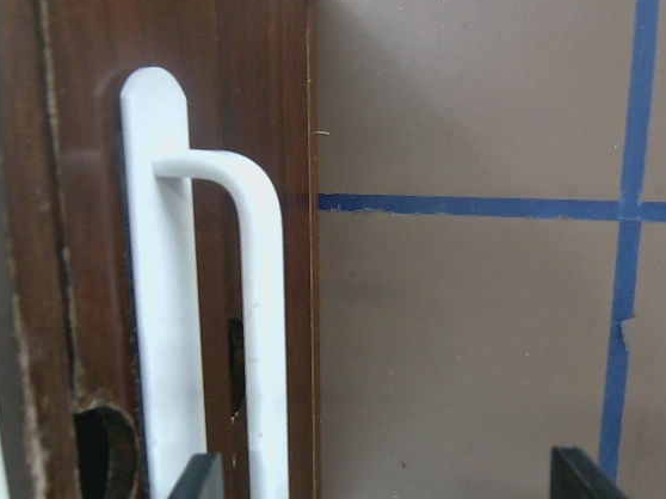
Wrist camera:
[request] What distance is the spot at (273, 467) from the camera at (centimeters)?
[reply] The depth is 15.6 cm.
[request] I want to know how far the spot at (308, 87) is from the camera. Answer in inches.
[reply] Depth: 11.4 in.
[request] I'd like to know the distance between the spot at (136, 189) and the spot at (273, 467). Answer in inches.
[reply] About 3.4 in apart.
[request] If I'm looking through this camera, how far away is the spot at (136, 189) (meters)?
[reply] Somewhere near 0.143 m.
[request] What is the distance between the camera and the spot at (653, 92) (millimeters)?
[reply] Somewhere near 256 mm.
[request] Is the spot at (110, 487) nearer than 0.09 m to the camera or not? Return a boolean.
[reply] false
